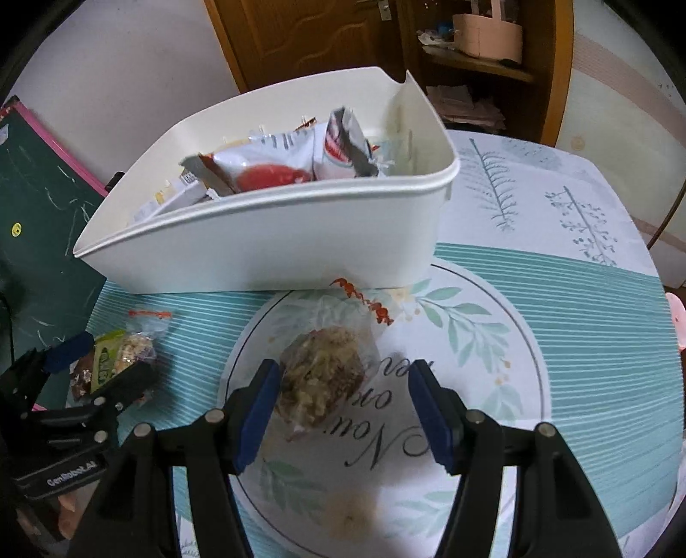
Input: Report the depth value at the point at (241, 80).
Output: Around 93.6 cm.
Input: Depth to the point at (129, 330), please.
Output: It's roughly 16.3 cm from the lens.
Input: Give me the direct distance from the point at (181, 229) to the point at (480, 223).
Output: Best guess: 20.4 cm.
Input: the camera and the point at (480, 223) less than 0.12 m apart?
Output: No
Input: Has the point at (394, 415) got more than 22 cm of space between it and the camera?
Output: No
